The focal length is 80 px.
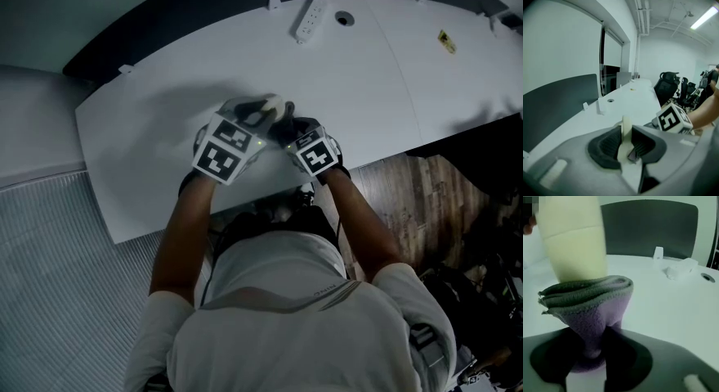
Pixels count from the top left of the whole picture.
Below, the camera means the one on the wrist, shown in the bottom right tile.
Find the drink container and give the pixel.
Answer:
(573,228)

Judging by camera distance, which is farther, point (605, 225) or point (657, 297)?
point (605, 225)

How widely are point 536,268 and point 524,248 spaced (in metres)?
0.303

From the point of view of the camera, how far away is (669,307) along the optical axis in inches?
7.61

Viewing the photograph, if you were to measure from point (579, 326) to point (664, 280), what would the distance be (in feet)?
0.874

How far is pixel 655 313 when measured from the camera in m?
0.181

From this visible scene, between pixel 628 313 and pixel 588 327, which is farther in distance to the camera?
pixel 628 313

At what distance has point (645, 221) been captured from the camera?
30.3cm

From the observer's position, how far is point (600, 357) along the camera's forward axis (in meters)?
0.100

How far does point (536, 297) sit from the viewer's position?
0.610ft

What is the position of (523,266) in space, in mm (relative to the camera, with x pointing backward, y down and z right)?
(-387, -221, -798)

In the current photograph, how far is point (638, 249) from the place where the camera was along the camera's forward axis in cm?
39.9

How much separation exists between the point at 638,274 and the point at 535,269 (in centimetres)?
61.8

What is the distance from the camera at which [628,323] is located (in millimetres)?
161

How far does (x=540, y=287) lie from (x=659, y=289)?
0.399 m

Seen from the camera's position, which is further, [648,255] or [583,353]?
[648,255]

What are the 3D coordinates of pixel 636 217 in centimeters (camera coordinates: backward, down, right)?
(-29.7, -32.0, 9.1)

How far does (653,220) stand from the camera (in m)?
0.292

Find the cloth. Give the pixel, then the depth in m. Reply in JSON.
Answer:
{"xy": [587, 298], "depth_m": 0.079}
